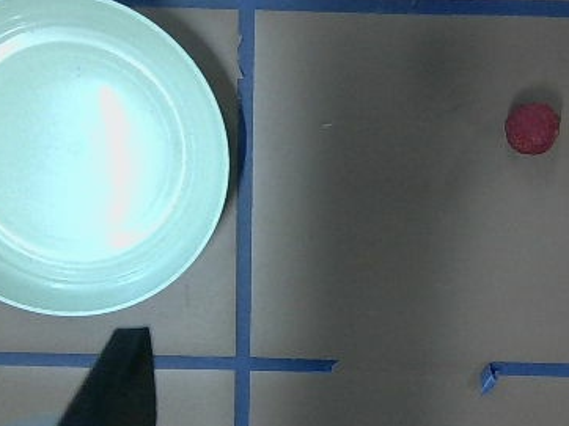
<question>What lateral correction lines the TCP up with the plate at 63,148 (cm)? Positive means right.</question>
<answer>-17.3</answer>
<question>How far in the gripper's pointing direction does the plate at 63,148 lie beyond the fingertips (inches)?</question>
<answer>11.4</answer>
